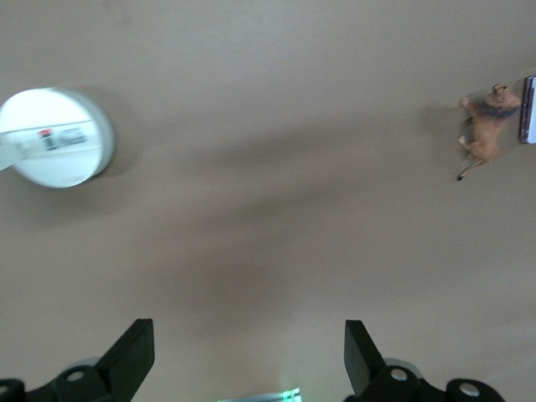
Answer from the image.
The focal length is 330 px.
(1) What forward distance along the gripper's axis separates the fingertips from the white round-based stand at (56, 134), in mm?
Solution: 238
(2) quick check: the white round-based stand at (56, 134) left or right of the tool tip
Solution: left
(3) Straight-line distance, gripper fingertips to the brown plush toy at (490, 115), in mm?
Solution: 376
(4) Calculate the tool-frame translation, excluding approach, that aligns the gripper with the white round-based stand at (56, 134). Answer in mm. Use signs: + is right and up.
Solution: (-250, 127)
